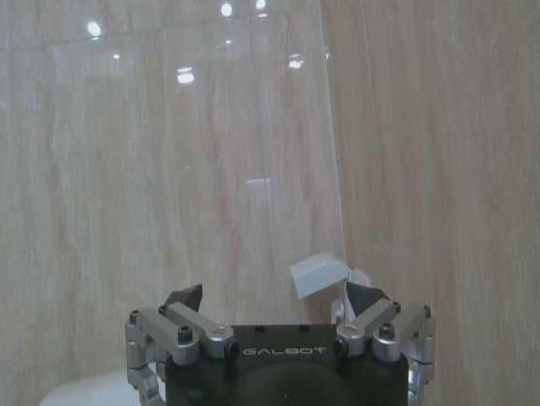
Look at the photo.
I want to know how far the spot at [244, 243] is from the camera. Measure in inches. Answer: 28.9 inches
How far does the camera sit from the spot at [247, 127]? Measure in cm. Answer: 75.2 centimeters
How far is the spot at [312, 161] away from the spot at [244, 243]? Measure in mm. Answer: 224 millimeters
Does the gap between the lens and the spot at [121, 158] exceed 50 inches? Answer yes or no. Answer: no
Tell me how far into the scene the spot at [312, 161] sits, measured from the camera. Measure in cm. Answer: 74.9 centimeters
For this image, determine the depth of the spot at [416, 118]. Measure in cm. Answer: 40.4 centimeters
